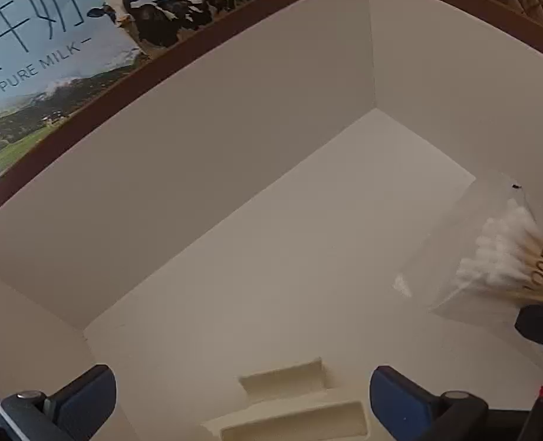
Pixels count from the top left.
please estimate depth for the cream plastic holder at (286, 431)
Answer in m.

About 0.169 m.

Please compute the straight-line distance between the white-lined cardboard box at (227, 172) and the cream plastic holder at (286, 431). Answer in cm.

About 13.7 cm, straight-line.

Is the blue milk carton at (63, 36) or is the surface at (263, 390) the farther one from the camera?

The blue milk carton at (63, 36) is deeper.

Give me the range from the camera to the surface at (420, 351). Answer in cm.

20.9 cm from the camera.

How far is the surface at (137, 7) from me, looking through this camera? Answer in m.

Looks like 0.250 m.

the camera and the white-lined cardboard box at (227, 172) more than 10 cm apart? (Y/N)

Y

